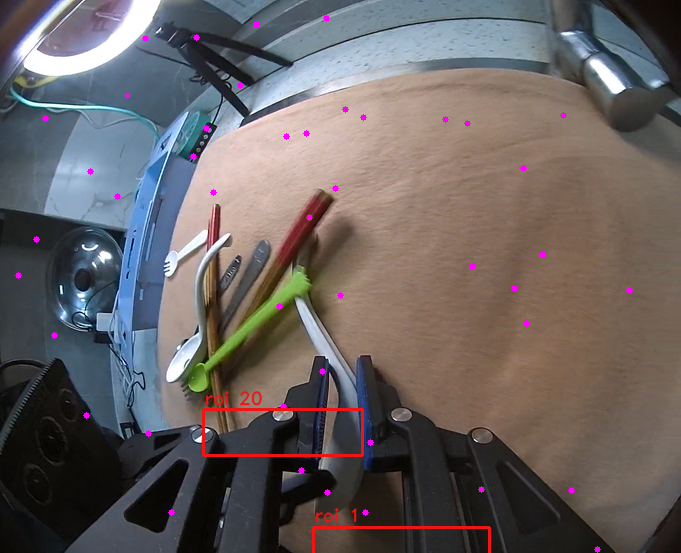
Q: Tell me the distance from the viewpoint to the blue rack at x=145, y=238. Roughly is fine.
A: 261 millimeters
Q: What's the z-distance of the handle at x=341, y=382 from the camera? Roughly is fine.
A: 122 millimeters
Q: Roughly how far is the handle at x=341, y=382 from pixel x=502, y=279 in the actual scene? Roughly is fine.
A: 88 millimeters
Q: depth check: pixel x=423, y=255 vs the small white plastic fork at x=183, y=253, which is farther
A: the small white plastic fork at x=183, y=253
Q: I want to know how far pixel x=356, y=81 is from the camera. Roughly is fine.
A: 200 millimeters
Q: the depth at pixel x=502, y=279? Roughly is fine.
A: 98 millimeters
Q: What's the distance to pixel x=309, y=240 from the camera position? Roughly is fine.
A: 153 millimeters
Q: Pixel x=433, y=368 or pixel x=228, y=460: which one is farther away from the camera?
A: pixel x=433, y=368
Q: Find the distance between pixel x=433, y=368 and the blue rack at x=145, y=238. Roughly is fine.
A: 345 millimeters
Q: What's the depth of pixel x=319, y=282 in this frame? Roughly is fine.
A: 151 millimeters
